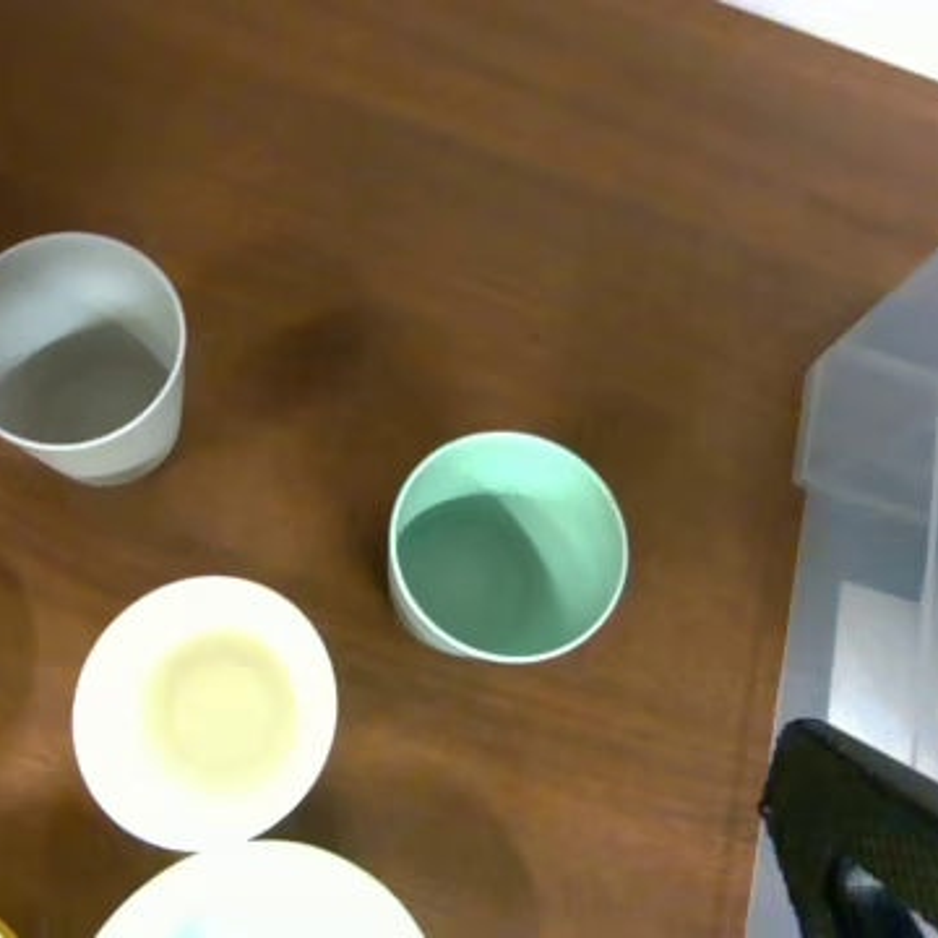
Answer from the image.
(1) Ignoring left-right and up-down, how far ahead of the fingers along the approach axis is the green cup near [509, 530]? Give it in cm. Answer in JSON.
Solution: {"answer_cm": 23.1}
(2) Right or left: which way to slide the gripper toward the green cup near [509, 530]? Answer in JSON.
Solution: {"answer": "right"}
